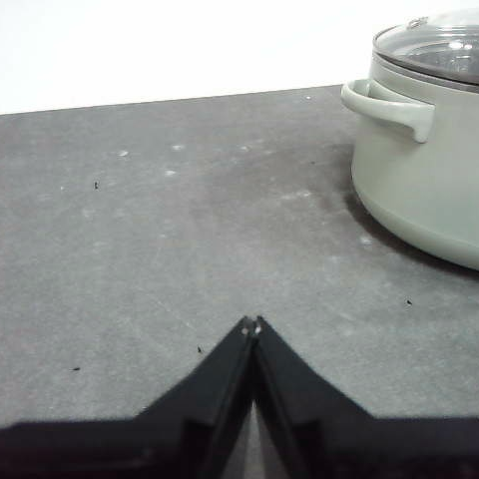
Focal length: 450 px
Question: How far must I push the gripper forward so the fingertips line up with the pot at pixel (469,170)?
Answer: ~0.166 m

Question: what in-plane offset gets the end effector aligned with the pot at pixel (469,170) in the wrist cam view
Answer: 0.135 m right, 0.013 m up

